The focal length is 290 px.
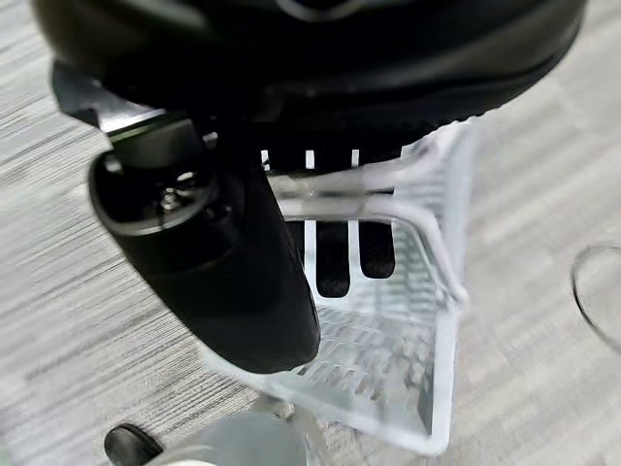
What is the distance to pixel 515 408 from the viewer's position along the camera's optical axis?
21.69 inches

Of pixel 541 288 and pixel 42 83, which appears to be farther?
pixel 42 83

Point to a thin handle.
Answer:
(340,188)

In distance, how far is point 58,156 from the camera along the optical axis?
25.47 inches

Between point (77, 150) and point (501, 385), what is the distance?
39.52 inches

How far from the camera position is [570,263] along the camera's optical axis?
0.602 metres

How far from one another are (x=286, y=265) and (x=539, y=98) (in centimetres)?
87.6

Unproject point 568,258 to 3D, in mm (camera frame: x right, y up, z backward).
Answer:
(536, -36, -604)

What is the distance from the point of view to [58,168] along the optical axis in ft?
2.106

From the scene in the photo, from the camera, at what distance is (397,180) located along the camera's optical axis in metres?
0.108

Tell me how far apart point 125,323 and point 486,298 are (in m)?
0.719

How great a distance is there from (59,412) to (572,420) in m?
0.974

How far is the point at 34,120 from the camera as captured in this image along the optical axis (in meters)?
0.664

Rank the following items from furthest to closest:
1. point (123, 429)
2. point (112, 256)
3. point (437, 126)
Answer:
point (112, 256) → point (123, 429) → point (437, 126)

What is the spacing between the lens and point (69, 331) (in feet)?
1.889

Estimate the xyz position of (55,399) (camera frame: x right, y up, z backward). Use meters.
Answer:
(-0.481, -0.301, -0.552)

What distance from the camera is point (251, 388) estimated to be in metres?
0.559

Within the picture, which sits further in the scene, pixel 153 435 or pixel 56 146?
pixel 56 146
